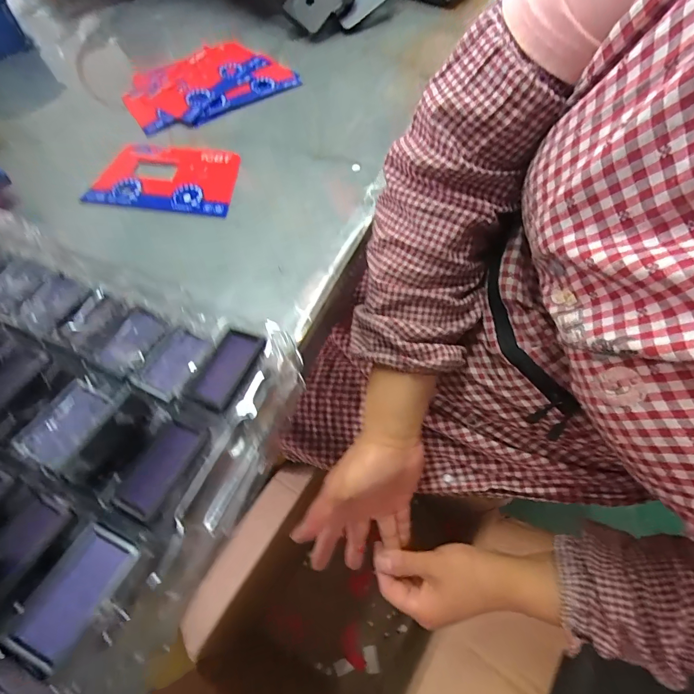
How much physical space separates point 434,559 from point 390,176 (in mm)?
337

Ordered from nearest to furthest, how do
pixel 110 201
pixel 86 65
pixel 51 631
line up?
pixel 51 631 < pixel 110 201 < pixel 86 65

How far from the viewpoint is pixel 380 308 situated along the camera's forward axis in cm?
30.0

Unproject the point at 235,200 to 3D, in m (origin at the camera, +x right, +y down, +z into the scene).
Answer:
(-0.104, -0.137, 0.347)

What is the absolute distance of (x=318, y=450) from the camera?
1.491 ft

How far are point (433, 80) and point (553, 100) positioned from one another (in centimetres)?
7.7

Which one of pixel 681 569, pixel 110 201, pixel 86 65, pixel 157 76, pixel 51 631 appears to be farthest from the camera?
pixel 86 65

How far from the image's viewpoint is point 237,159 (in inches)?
15.05

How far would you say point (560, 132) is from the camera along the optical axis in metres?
0.206

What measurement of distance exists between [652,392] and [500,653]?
17.36 inches

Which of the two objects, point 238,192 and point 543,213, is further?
point 238,192

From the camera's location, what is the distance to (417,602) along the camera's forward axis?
0.341 m

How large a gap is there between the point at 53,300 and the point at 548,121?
1.055ft

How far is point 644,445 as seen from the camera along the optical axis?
0.191 meters

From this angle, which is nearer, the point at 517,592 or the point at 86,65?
the point at 517,592

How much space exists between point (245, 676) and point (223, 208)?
2.876 ft

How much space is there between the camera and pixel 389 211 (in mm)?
293

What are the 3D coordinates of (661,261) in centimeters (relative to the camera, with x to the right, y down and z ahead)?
(13.9, -3.8, 16.3)

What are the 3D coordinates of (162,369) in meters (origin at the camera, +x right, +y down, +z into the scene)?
(-0.105, 0.013, 0.211)

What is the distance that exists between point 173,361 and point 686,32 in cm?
27.8

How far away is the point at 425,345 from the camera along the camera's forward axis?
0.943 ft

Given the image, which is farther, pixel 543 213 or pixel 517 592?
pixel 517 592

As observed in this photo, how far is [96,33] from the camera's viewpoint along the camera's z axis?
0.588 meters
